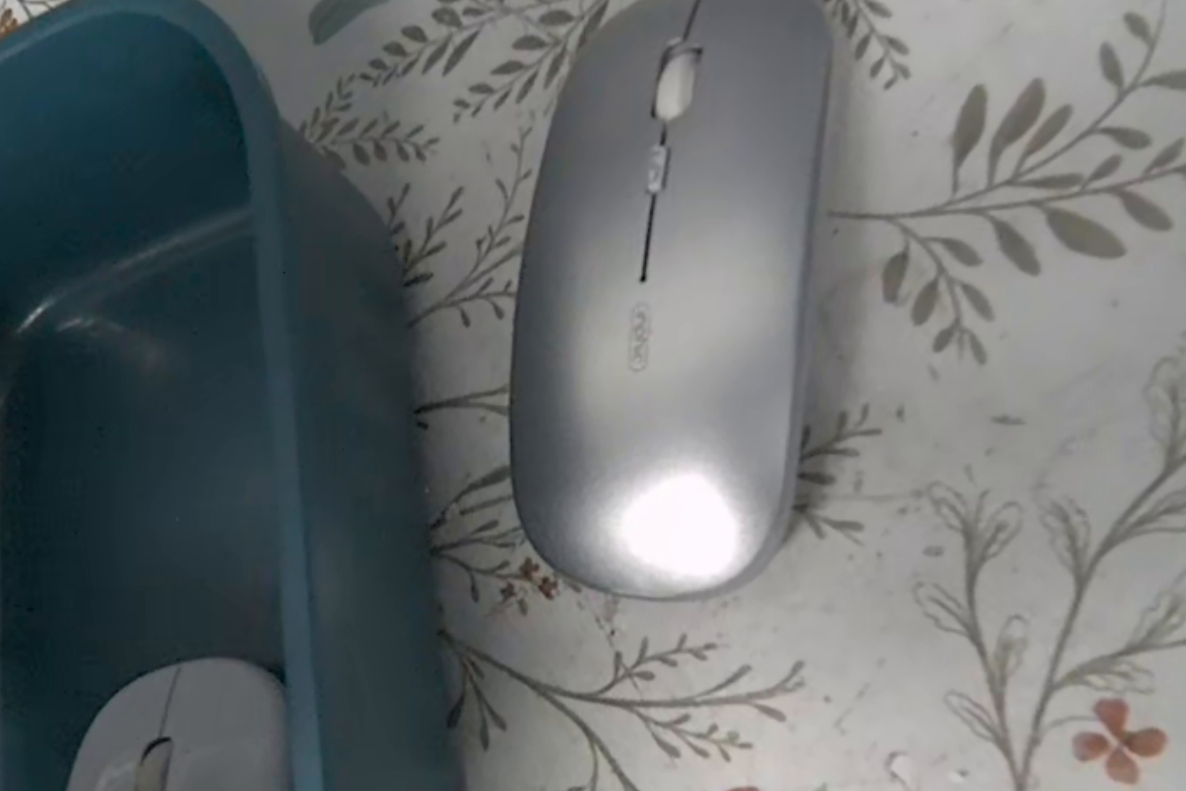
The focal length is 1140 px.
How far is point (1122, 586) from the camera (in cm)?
18.6
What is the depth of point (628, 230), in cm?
20.8
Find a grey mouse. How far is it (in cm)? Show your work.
Pixel: (677, 179)
Endpoints: (521, 272), (809, 298)
Apparent span = sqrt((809 - 521)^2 + (298 - 272)^2) = 289 px
Physical span ≈ 5.4 cm
Depth = focal length * physical span / apparent span = 1140 * 5.4 / 289 = 21.3 cm
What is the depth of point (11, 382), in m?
0.31
